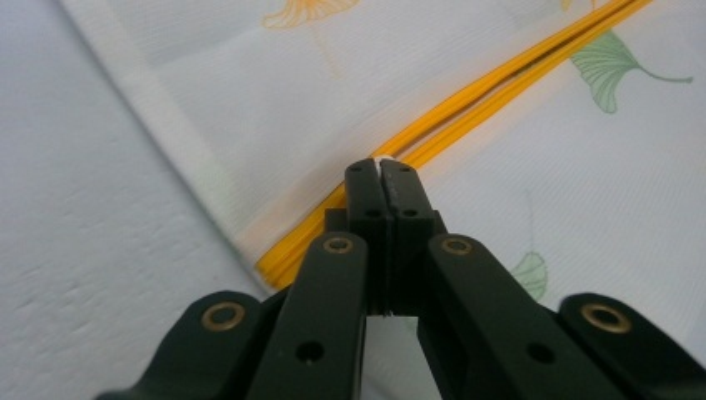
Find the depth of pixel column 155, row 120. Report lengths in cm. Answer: Approx. 10.3 cm.
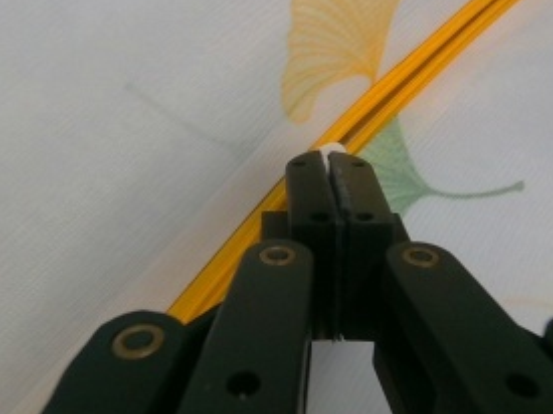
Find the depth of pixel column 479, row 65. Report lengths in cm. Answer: Approx. 13.7 cm.
